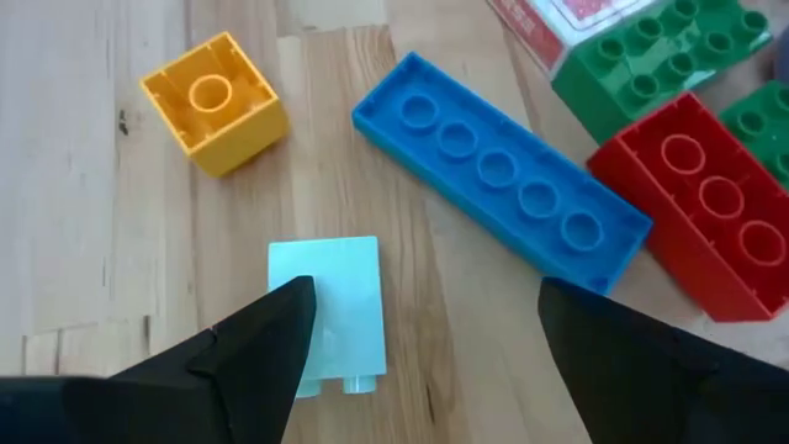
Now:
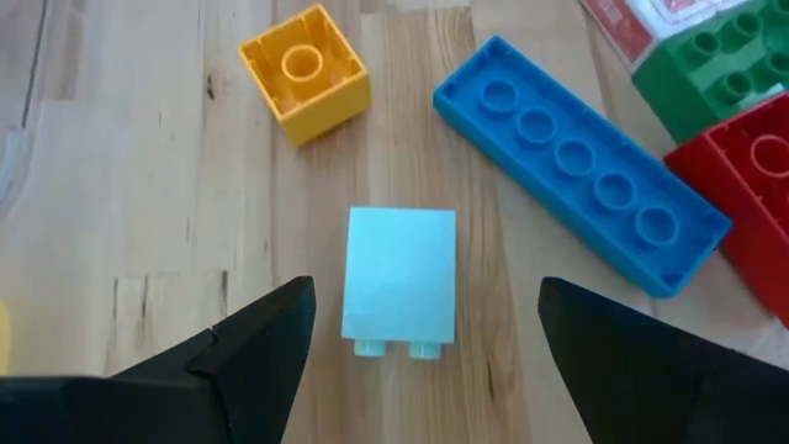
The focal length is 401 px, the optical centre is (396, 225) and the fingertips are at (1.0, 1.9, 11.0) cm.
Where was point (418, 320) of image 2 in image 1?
[349, 354]
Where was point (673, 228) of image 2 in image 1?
[598, 232]
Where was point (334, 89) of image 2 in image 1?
[244, 118]
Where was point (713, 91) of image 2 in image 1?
[623, 95]
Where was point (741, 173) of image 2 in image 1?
[653, 173]
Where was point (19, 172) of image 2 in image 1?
out of view
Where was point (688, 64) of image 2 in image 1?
[599, 69]
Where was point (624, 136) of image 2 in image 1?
[543, 143]
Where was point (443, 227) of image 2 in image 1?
[367, 253]
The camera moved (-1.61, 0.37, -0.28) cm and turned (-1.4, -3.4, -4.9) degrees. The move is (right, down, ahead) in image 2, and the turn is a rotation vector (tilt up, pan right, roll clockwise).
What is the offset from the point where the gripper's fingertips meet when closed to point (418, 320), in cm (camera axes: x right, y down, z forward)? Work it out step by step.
Same point in image 1: (349, 354)
Lens distortion: small
Corrected for the turn = (349, 354) rotated by (1.4, 3.4, 4.9) degrees = (363, 339)
Parallax in x = 363 - 418 = -55 px
Pixels from centre = 363 - 396 = -33 px
Depth = (focal length × move right - pixels from centre × move ahead) / parallax = (401 × (-1.61) - (-33) × (-0.28)) / (-55) = (-645.61 - 9.24) / (-55) = -654.85 / (-55) = 11.9 cm
Right of the camera = (x - centre x) × depth / focal length = (418 - 396) × 11.9 / 401 = 0.7 cm
Down from the camera = (y - centre y) × depth / focal length = (320 - 225) × 11.9 / 401 = 2.8 cm
Offset = (right, down, depth) - fingertips = (0.7, 2.8, 11.9) - (1.0, 1.9, 11.0) = (-0.3, 0.9, 0.9) cm
Between the fingers? maybe
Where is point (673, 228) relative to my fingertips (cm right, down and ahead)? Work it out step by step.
Same point in image 1: (598, 232)
Lens distortion: small
Corrected for the turn = (598, 232) rotated by (1.4, 3.4, 4.9) degrees = (628, 241)
Parallax in x = 628 - 673 = -45 px
Pixels from centre = 628 - 396 = 232 px
Depth = (focal length × move right - pixels from centre × move ahead) / parallax = (401 × (-1.61) - 232 × (-0.28)) / (-45) = (-645.61 - (-64.96)) / (-45) = -580.65 / (-45) = 12.9 cm
Right of the camera = (x - centre x) × depth / focal length = (673 - 396) × 12.9 / 401 = 8.9 cm
Down from the camera = (y - centre y) × depth / focal length = (228 - 225) × 12.9 / 401 = 0.1 cm
Offset = (right, down, depth) - fingertips = (8.9, 0.1, 12.9) - (1.0, 1.9, 11.0) = (7.9, -1.8, 1.9) cm
Between the fingers? no
